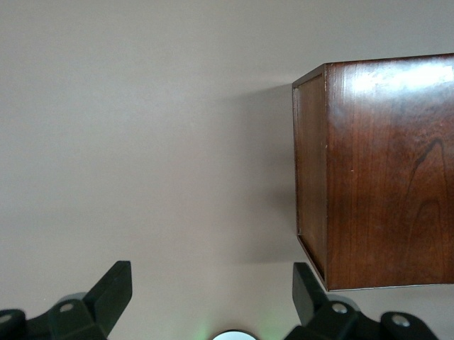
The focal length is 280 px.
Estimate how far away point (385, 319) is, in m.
0.098
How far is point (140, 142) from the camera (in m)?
0.602
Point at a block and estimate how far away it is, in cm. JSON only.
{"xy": [374, 120], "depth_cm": 38.0}
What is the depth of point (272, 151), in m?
0.600
